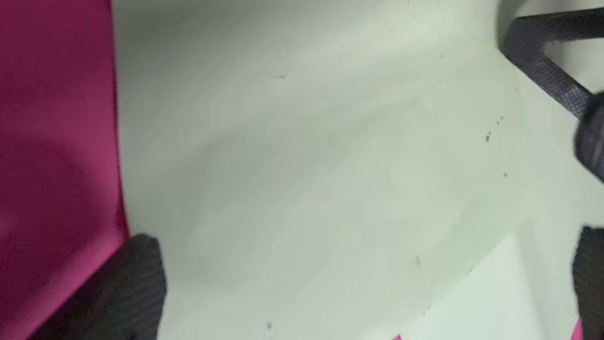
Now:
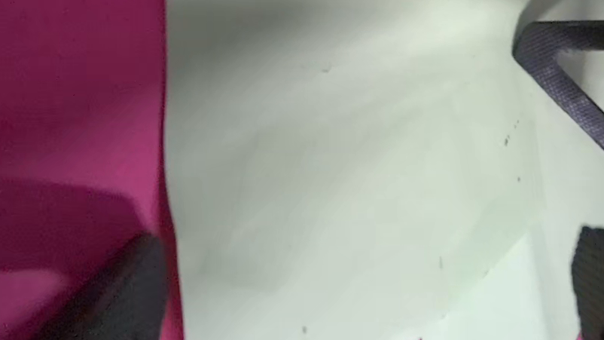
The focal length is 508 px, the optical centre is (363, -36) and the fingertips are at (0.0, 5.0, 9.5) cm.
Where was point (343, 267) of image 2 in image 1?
[310, 265]
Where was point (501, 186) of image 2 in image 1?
[484, 183]
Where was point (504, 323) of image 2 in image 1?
[490, 317]
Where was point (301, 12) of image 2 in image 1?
[252, 24]
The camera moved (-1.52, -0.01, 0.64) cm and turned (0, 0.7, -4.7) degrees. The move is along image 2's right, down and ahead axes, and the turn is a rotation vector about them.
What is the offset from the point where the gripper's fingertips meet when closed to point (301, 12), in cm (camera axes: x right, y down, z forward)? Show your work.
Same point in image 1: (252, 24)
Lens distortion: small
Corrected for the turn = (252, 24) rotated by (0, -0.7, 4.7) degrees = (241, 15)
Parallax in x = 241 − 301 = -60 px
Pixels from centre = 241 − 363 = -122 px
Depth = (focal length × move right − pixels from centre × move ahead) / parallax = (508 × (-1.52) − (-122) × 0.64) / (-60) = (-772.16 − (-78.08)) / (-60) = -694.08 / (-60) = 11.6 cm
Right of the camera = (x − centre x) × depth / focal length = (301 − 363) × 11.6 / 508 = -1.4 cm
Down from the camera = (y − centre y) × depth / focal length = (12 − (-36)) × 11.6 / 508 = 1.1 cm
From the fingertips = (right, down, depth) − fingertips = (-1.4, 1.1, 11.6) − (0.0, 5.0, 9.5) = (-1.4, -3.9, 2.1) cm
Between the fingers? no
